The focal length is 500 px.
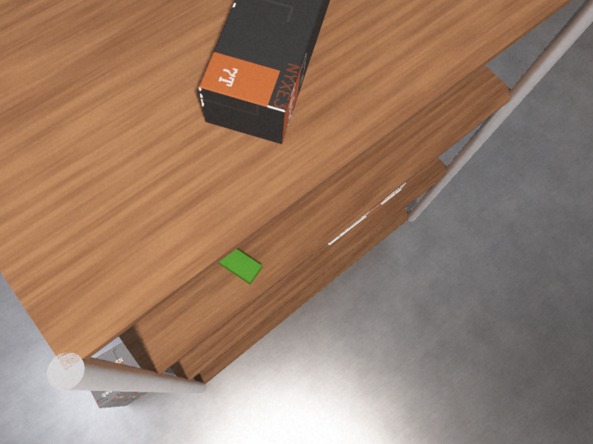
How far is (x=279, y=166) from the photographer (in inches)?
11.83

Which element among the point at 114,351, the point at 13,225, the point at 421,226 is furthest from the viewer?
the point at 421,226

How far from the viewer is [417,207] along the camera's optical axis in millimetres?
924

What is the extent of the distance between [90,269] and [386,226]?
75.8 cm

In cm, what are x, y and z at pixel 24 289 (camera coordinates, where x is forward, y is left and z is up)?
(26.6, 14.5, -3.6)

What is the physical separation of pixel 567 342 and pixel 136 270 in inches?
35.71

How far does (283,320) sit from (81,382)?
0.658 metres

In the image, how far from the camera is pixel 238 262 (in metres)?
0.484

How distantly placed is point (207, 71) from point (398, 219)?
29.68 inches

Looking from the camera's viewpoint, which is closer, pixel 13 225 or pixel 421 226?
pixel 13 225

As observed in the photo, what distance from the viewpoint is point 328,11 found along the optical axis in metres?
0.341

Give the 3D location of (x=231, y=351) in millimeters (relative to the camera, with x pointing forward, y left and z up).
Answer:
(877, 114, -227)

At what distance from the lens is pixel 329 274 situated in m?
0.934

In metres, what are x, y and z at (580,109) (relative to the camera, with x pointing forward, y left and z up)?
(1.106, -0.629, 0.250)

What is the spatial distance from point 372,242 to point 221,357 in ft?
1.149

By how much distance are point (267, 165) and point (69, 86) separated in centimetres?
13.3

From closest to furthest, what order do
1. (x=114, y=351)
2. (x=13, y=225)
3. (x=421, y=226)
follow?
1. (x=13, y=225)
2. (x=114, y=351)
3. (x=421, y=226)

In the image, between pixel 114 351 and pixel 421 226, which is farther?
pixel 421 226

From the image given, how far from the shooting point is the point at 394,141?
553 mm

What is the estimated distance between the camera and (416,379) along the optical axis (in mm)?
892

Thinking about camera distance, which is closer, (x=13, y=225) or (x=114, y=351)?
(x=13, y=225)

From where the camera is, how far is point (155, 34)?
325mm

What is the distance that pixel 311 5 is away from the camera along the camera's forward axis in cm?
29.3
